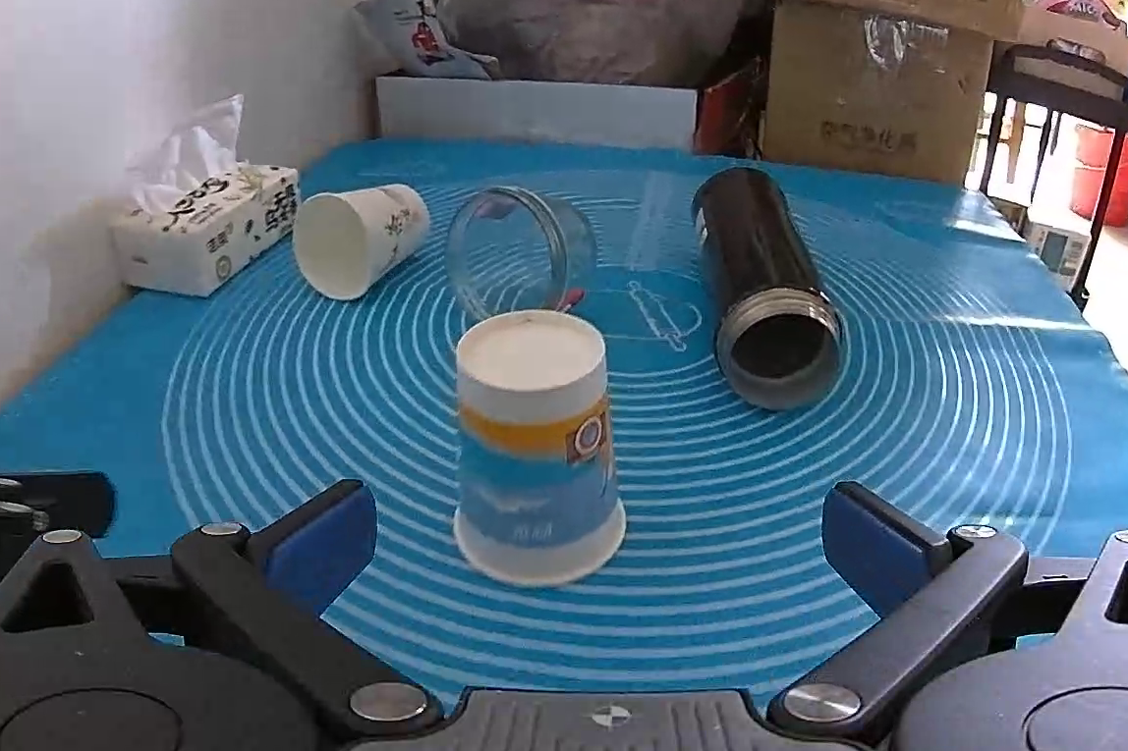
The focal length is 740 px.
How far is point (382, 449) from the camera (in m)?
0.329
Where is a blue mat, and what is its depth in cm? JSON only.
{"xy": [956, 417], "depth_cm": 36.1}
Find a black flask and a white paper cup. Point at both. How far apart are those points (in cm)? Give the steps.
Black flask: pixel (764, 285), depth ~ 35.6 cm
White paper cup: pixel (357, 241), depth ~ 43.1 cm
Offset across the image ~ 23.4 cm
Depth offset = 43.1 - 35.6 = 7.5 cm
Total distance = sqrt(offset across the image**2 + depth offset**2) = sqrt(23.4**2 + 7.5**2) = 24.6 cm
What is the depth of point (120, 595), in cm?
6.6
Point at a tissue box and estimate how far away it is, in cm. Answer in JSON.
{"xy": [204, 226], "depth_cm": 42.9}
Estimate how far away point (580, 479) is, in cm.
25.1
